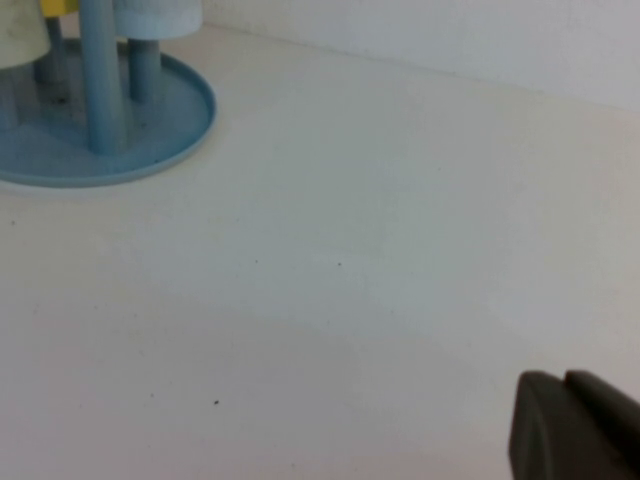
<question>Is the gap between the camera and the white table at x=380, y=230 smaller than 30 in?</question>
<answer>yes</answer>
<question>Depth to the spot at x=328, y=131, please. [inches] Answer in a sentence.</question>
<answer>The distance between the lens and the spot at x=328, y=131 is 18.2 in.</answer>
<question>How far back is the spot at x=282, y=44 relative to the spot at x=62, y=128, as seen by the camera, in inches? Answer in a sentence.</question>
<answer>Measured from the camera, the spot at x=282, y=44 sits behind the spot at x=62, y=128 by 6.3 in.</answer>
